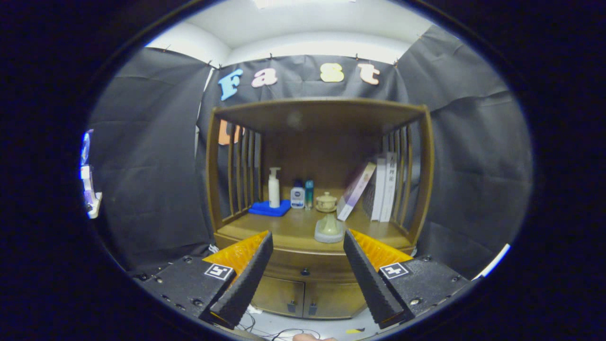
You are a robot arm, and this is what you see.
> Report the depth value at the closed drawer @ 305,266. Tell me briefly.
The camera is 12.1in from the closed drawer @ 305,266.
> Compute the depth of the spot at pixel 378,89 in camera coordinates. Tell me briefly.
About 35.5in from the camera.
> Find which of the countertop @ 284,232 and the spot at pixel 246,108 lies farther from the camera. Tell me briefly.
The countertop @ 284,232 lies farther out.
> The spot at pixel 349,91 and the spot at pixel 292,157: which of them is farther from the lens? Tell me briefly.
The spot at pixel 349,91 is further.
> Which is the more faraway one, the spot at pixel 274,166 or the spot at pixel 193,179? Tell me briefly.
The spot at pixel 193,179 sits farther back.
